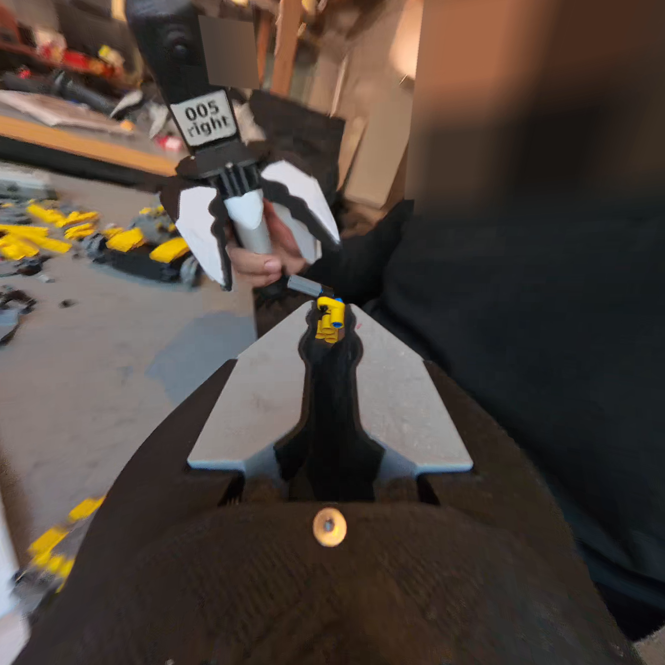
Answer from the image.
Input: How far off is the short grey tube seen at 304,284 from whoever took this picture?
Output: 14.2cm
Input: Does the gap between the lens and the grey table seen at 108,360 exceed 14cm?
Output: yes
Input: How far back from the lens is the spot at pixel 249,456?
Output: 6.5cm
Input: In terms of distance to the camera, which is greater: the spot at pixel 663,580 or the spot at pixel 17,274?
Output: the spot at pixel 17,274
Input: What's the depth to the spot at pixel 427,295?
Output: 25.9cm
